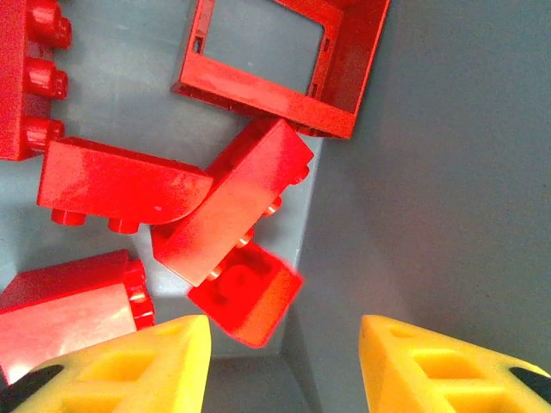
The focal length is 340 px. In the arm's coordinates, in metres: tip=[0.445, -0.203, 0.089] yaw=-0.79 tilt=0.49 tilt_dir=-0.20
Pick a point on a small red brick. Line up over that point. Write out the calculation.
Small red brick: pixel (244, 292)
Where the gripper would land: (250, 292)
Offset right in the picture: about -0.001 m
Offset up in the picture: about -0.001 m
Picture right, in the arm's axes = (cos(yaw), sin(yaw)) = (cos(-0.79), sin(-0.79)) = (0.704, -0.710)
Picture up, in the arm's axes = (-sin(yaw), cos(yaw)) = (0.710, 0.704)
Move = offset right * picture right + offset up * picture up = -0.001 * (0.704, -0.710) + (-0.001) * (0.710, 0.704) = (-0.001, 0.000) m
Goal = tip + move = (0.445, -0.203) + (-0.001, 0.000) = (0.444, -0.203) m
Length of the move = sqrt((-0.001)^2 + 0.000^2) = 0.001 m
Lined up to begin with (within 0.02 m)? 0.001 < 0.02, so yes
